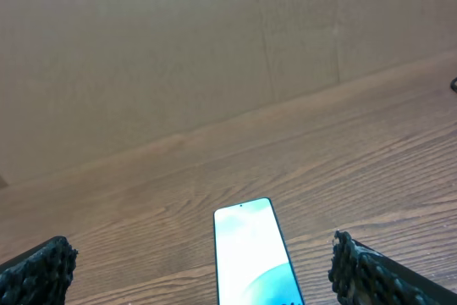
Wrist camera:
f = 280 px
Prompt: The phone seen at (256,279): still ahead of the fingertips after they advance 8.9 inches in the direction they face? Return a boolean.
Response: false

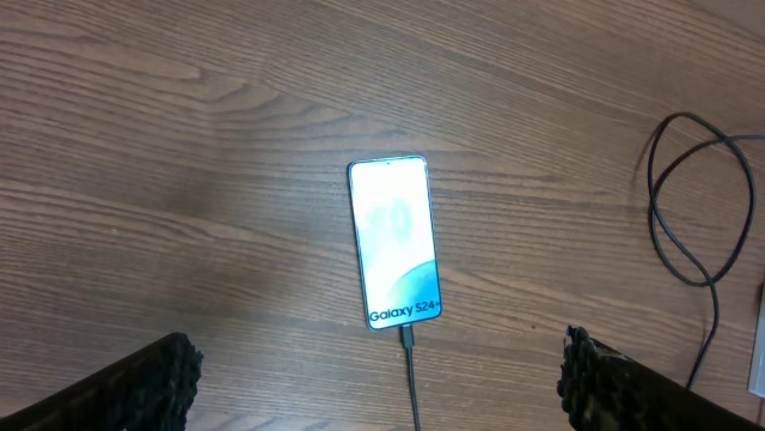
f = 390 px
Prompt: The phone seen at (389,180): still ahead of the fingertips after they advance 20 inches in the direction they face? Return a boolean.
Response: false

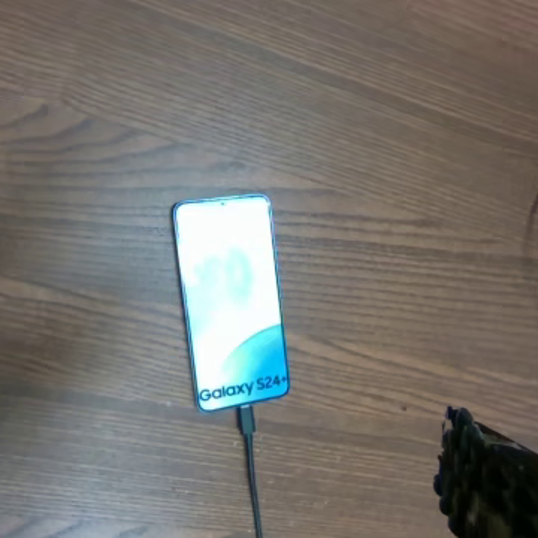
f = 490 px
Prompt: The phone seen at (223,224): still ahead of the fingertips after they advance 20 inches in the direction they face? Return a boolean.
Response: false

